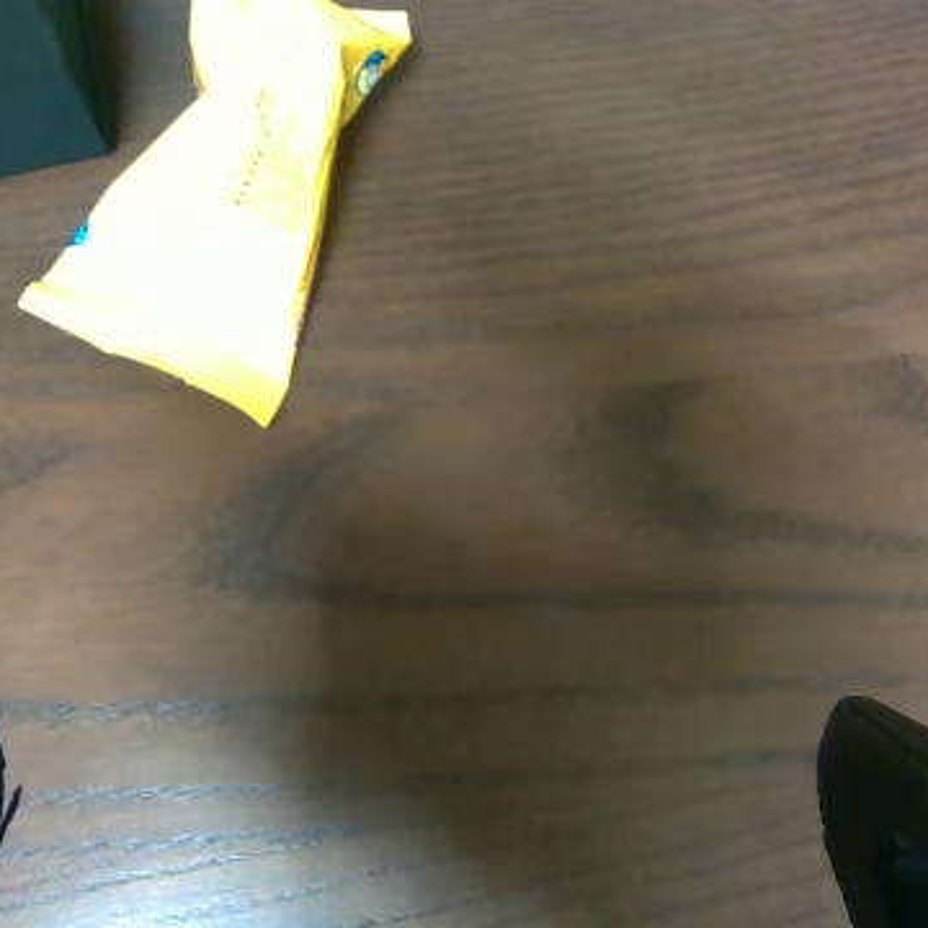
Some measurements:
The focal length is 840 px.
Question: What's the horizontal offset of the yellow plastic sweet packet near (179, 282) from the tool tip in this view? No need to be exact. Use a full sentence.
Answer: The TCP must translate sideways to align with the yellow plastic sweet packet near (179, 282), by 5 cm to the left.

Question: How much more must the gripper move forward for its fingers to be level with the yellow plastic sweet packet near (179, 282)? No need to be exact. Use a full sentence.
Answer: To be level with the yellow plastic sweet packet near (179, 282), the gripper must still advance 13 cm.

